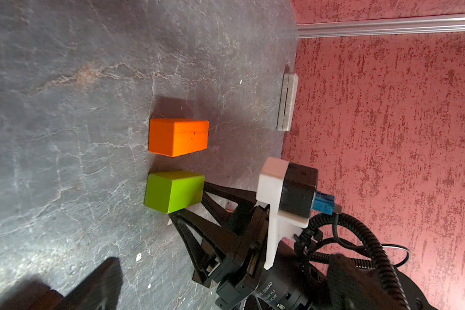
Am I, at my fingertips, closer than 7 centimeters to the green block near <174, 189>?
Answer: No.
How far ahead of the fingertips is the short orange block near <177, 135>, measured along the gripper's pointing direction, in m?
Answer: 0.118
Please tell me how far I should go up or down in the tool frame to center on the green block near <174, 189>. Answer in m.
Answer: 0.047 down
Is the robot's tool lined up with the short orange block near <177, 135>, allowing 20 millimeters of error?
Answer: No.
